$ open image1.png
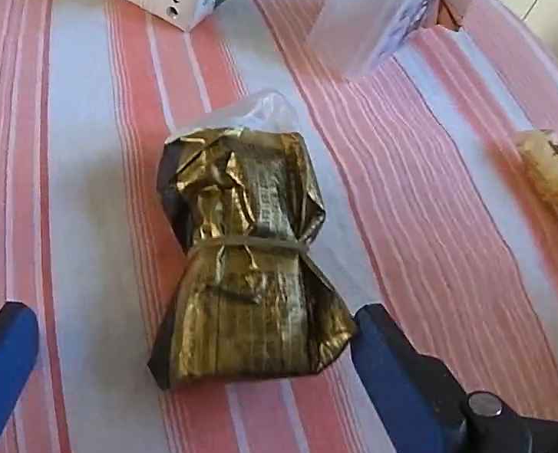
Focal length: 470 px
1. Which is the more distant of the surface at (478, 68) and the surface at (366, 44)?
surface at (478, 68)
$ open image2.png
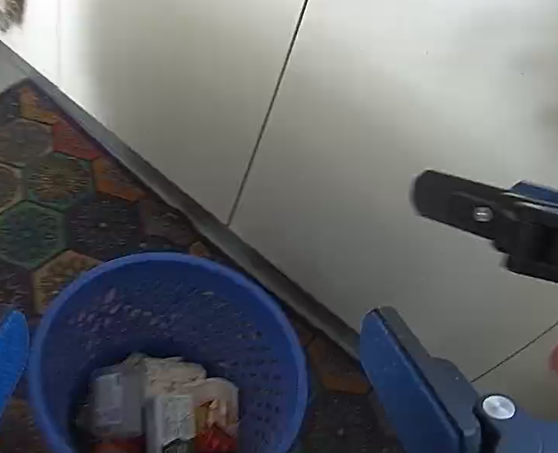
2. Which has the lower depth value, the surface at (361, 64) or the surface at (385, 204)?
surface at (361, 64)
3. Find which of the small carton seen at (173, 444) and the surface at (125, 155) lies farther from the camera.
surface at (125, 155)
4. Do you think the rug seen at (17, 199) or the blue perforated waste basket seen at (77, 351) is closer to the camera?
blue perforated waste basket
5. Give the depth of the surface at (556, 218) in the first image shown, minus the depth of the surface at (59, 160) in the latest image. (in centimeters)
-55.1
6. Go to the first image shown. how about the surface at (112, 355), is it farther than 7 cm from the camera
Yes
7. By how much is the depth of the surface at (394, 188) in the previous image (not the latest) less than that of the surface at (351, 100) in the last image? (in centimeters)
26.1
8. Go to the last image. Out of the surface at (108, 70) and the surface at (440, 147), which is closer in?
surface at (440, 147)
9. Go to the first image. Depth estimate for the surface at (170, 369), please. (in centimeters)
10.2
